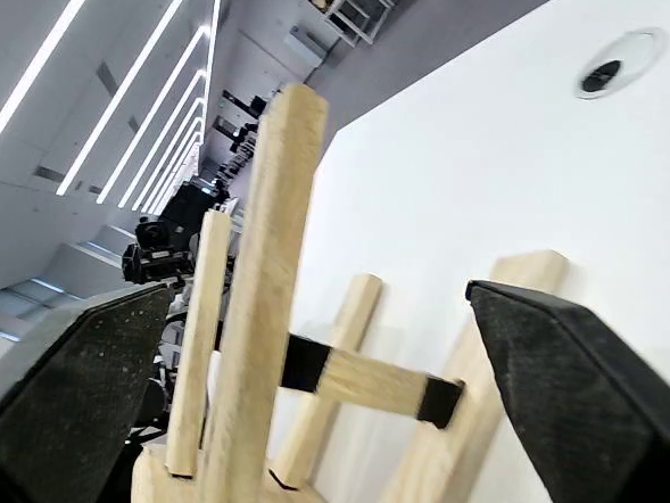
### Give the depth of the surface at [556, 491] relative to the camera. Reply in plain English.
67 mm or so.

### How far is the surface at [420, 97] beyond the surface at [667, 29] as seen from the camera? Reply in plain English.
301 mm.

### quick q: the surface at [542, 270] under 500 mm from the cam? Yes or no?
Yes

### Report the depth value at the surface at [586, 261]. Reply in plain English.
212 mm from the camera.

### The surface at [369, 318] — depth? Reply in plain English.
Looks like 351 mm.

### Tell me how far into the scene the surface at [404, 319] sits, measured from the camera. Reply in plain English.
I'd say 305 mm.

